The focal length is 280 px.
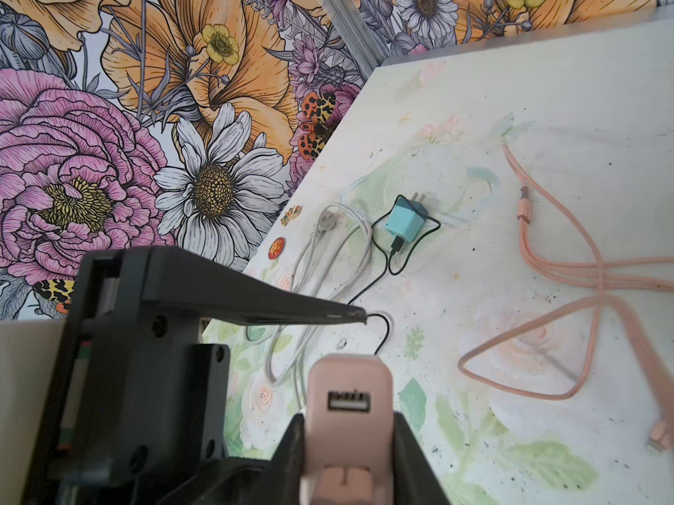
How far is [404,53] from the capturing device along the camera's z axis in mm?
632

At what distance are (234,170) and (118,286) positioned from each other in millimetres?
580

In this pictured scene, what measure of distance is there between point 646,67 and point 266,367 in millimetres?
565

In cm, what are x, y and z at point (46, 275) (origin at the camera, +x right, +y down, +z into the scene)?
(-53.3, 3.9, 54.2)

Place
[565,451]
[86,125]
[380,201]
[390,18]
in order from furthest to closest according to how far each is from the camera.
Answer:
1. [390,18]
2. [86,125]
3. [380,201]
4. [565,451]

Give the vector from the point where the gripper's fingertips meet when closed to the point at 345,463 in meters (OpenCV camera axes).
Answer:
(0.000, 0.000, -0.016)

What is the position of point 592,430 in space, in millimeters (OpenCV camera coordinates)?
(183, 118, 188)

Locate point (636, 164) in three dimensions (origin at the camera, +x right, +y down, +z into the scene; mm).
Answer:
(264, -73, 242)

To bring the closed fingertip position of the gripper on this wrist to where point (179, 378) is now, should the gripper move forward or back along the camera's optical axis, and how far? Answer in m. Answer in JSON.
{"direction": "forward", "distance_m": 0.024}

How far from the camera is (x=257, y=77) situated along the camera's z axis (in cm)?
60.3

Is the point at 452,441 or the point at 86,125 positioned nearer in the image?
the point at 452,441

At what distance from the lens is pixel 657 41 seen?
277mm

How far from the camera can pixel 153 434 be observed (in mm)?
98

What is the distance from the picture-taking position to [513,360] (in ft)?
0.781

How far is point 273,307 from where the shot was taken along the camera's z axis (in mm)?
107

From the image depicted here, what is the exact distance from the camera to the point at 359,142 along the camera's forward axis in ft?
1.857

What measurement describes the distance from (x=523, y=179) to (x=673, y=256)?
0.138m

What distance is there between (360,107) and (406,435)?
0.641 meters

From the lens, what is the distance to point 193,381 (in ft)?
0.420

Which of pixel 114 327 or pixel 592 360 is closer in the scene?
pixel 114 327

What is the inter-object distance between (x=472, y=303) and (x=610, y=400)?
120mm

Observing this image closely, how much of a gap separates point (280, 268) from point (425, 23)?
1.663ft

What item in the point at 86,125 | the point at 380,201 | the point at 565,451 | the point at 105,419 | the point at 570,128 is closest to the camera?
the point at 105,419

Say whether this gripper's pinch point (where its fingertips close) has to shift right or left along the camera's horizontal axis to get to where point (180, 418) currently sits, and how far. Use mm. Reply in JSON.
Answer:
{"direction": "left", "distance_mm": 67}

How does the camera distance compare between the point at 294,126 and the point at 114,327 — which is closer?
the point at 114,327

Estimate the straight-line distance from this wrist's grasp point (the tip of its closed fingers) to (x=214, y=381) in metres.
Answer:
0.076

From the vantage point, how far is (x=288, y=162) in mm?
692
